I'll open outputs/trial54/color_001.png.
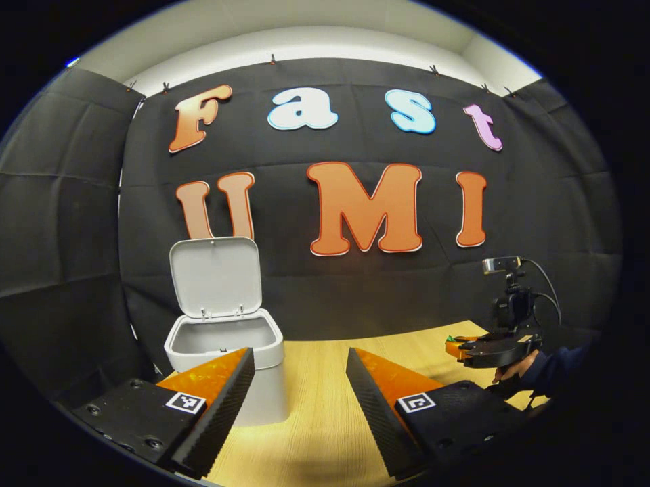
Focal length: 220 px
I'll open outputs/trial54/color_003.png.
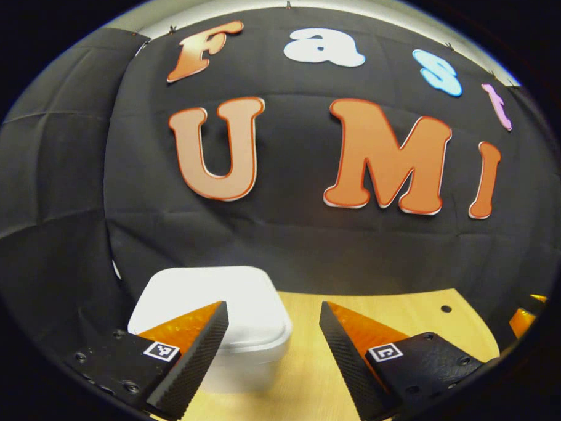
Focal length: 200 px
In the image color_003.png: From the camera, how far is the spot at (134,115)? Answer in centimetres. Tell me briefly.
Looks like 45.8 centimeters.
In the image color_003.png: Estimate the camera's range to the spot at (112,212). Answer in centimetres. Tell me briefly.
51.6 centimeters, roughly.
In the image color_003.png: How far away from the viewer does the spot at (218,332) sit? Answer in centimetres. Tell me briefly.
Somewhere near 10.8 centimeters.
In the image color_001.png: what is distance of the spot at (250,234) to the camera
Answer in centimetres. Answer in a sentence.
The camera is 67.4 centimeters from the spot at (250,234).
